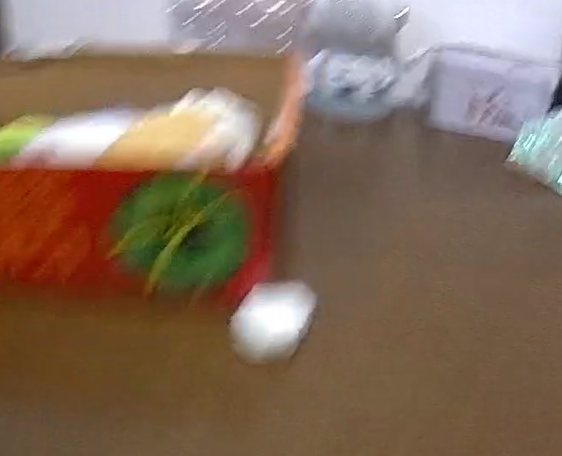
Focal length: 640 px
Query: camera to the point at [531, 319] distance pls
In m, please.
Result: Approx. 0.297 m.
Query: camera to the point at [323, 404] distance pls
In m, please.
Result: Approx. 0.233 m.
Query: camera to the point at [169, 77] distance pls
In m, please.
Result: Approx. 0.457 m.
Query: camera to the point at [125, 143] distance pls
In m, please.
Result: Approx. 0.305 m.
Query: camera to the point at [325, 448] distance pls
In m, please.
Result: Approx. 0.214 m.
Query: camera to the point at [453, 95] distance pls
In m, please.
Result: Approx. 0.555 m.
